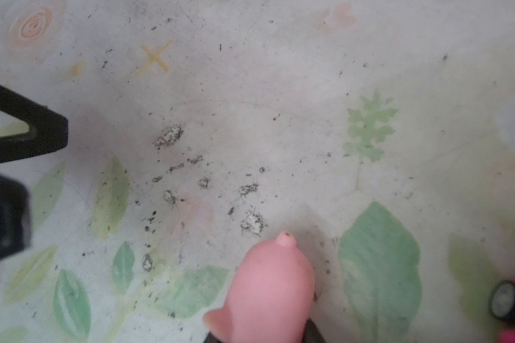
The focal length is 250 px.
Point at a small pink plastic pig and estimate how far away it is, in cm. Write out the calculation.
Pixel: (258, 322)
Endpoints: (218, 339), (314, 287)
Span in the image = √((314 − 218)² + (339 − 287)²) = 109 px
Physical span ≈ 3.5 cm
Distance from the camera = focal length × physical span / span in the image = 250 × 3.5 / 109 = 8.0 cm
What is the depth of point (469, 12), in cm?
12.2
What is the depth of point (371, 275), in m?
0.100
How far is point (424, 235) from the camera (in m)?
0.099
